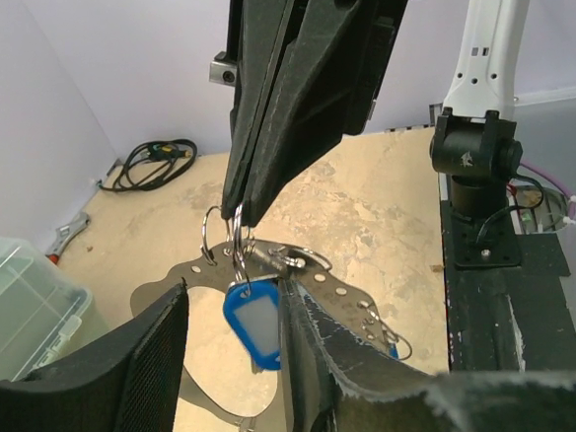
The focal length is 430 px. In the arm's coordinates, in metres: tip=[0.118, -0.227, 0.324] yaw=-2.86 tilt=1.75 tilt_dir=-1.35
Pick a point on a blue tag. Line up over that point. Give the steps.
Blue tag: pixel (250, 307)
Spot straight below the gripper: (245, 300)
Gap right in the image ≈ 0.001 m
Gap up in the image ≈ -0.001 m
Image right, in the arm's axes = (cos(yaw), sin(yaw)) = (cos(-2.86), sin(-2.86)) = (-0.961, -0.278)
Image up, in the arm's axes = (-sin(yaw), cos(yaw)) = (0.278, -0.961)
Move = gap right × image right + gap up × image up = 0.001 × (-0.961, -0.278) + (-0.001) × (0.278, -0.961) = (-0.001, 0.001) m
New position = tip + move = (0.118, -0.227) + (-0.001, 0.001) = (0.117, -0.226) m
Distance to move = √((-0.001)² + 0.001²) = 0.001 m
Already lined up (within 0.02 m)? 0.001 < 0.02, so yes
